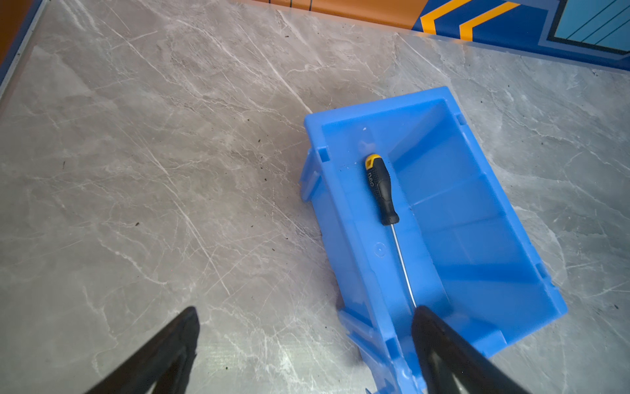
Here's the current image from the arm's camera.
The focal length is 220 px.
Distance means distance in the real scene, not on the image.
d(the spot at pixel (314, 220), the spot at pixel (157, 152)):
204 mm
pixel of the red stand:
red stand not found
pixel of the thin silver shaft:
(401, 257)
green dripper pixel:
no green dripper in view
